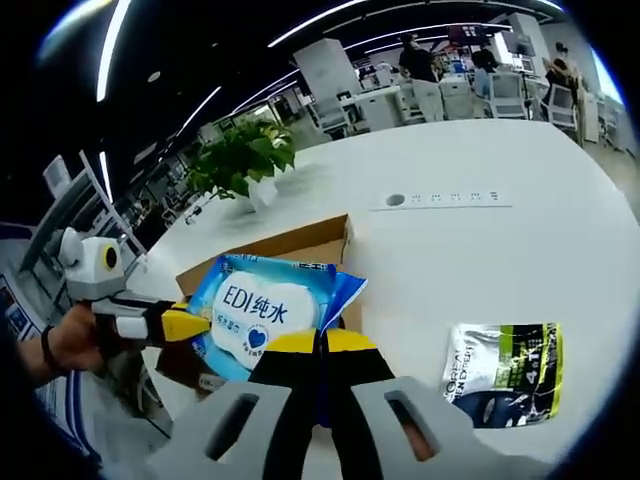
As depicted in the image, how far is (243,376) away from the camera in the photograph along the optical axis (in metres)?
0.126

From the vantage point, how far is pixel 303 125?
4454 mm

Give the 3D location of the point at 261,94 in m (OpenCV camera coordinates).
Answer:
(-1.649, -3.914, 4.704)

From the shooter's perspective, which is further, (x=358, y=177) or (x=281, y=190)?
(x=281, y=190)

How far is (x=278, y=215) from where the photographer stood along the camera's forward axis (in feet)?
1.958

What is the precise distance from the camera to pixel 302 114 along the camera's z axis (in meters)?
4.524

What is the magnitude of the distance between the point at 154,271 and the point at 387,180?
43.18 inches

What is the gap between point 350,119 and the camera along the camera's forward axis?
9.467 ft

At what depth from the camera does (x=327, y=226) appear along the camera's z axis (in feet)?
1.227

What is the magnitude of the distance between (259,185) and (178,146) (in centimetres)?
595.6

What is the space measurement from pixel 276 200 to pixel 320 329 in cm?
62.4

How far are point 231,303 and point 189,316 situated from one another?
5.2 cm

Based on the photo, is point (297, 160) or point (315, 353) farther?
point (297, 160)

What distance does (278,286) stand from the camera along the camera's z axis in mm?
148

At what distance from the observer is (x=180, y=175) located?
486.4 cm

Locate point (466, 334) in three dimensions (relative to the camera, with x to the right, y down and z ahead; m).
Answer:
(0.165, 0.112, 0.178)

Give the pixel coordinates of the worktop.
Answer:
(520, 240)

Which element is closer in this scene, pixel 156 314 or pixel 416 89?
pixel 156 314
